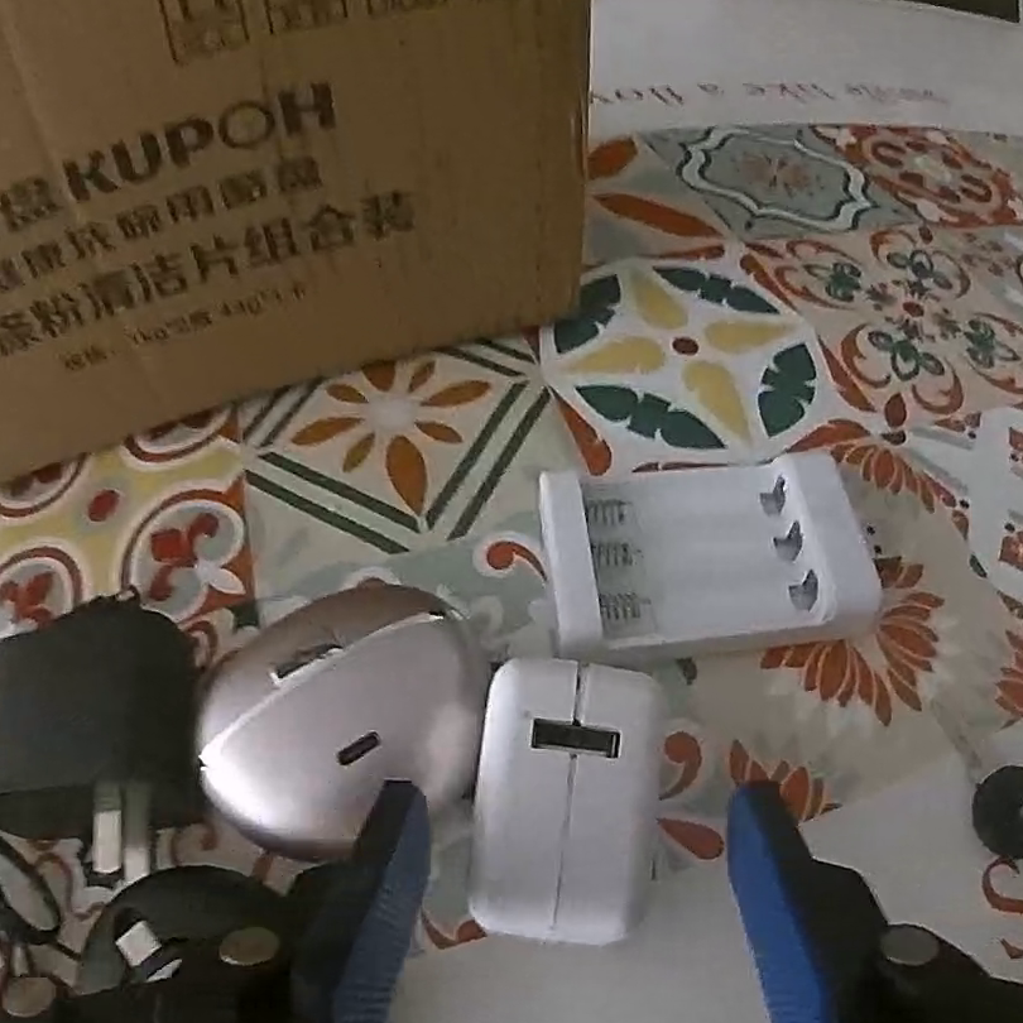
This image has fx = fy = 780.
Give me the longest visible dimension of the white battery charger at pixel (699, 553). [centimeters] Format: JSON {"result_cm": 7.4}
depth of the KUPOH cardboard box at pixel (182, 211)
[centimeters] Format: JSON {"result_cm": 14.8}
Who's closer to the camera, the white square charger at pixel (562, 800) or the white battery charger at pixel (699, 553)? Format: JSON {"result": "white square charger"}
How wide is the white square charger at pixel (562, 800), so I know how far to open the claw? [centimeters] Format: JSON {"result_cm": 2.8}
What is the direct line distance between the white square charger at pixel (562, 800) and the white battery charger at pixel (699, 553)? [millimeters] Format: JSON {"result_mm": 81}
